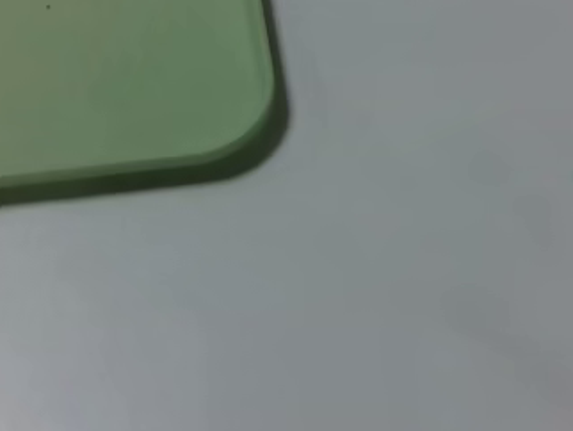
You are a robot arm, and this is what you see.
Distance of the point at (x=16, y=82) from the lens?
401 millimetres

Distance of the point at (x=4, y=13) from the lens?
416 millimetres

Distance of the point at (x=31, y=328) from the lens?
359 millimetres

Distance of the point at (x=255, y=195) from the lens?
385 millimetres

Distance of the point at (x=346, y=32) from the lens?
419 millimetres

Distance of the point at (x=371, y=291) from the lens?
367 millimetres

